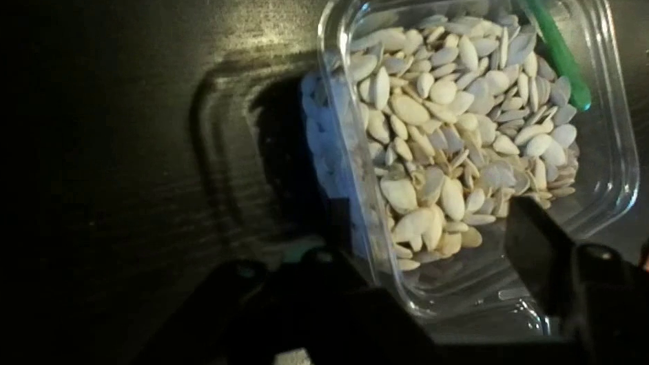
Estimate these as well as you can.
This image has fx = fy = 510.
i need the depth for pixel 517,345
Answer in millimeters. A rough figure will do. around 95 mm
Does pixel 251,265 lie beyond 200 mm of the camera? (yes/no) no
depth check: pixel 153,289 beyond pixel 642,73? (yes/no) no
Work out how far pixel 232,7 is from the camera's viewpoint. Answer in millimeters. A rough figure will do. around 233 mm
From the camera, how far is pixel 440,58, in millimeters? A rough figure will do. around 235 mm
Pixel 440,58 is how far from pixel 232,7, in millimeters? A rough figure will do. around 100 mm
